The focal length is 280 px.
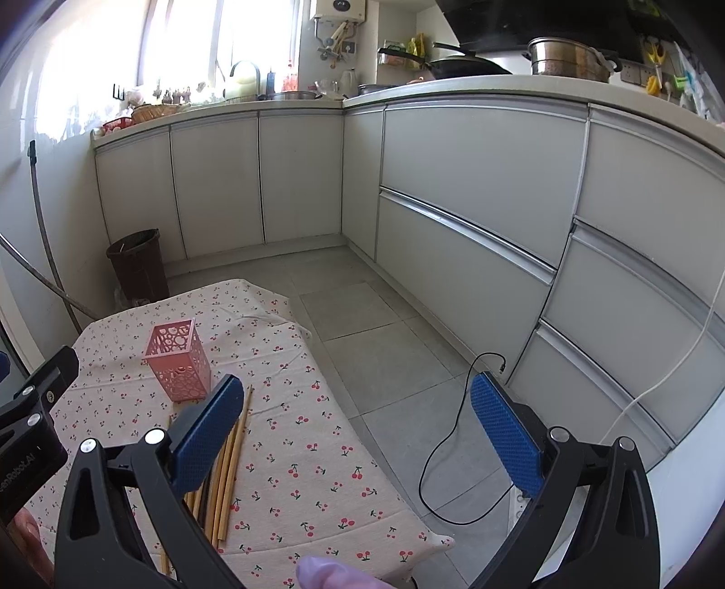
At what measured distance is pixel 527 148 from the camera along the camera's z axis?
0.415 metres

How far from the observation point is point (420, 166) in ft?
2.455

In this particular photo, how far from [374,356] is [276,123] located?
1046 mm

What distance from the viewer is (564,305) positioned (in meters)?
0.428

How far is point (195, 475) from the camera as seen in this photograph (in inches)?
2.46

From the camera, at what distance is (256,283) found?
116.1 cm

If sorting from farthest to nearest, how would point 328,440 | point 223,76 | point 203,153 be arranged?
1. point 223,76
2. point 203,153
3. point 328,440

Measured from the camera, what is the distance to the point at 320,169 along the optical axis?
47.88 inches

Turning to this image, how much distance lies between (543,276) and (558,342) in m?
0.137

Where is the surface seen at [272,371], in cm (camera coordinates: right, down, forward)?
(-13.5, 11.4, 41.9)

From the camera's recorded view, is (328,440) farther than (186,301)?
No

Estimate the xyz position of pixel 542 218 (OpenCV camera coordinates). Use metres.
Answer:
(0.358, -0.157, 0.438)

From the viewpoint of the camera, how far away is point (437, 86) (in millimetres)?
546

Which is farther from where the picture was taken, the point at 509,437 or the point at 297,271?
the point at 297,271

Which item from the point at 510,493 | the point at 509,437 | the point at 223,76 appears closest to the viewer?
the point at 509,437

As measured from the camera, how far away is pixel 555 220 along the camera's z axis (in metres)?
0.411

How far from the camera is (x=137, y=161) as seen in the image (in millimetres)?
812

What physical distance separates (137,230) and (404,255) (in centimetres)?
118.9

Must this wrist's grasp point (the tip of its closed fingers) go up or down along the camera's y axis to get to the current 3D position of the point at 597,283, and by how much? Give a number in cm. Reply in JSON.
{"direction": "up", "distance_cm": 6.4}

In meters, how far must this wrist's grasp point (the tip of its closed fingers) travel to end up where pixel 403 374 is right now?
0.672

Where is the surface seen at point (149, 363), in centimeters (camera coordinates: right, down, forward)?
(-28.0, 8.6, 29.3)

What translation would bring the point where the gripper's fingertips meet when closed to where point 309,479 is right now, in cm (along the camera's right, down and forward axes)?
(-5.8, 17.5, 14.6)

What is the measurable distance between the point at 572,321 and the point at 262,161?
1255 mm

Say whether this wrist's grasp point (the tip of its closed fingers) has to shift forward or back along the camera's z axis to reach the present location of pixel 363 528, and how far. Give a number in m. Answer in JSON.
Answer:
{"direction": "forward", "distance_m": 0.096}

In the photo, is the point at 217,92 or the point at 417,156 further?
the point at 217,92

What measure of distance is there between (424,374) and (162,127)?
1386 millimetres

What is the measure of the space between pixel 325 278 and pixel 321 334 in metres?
0.375
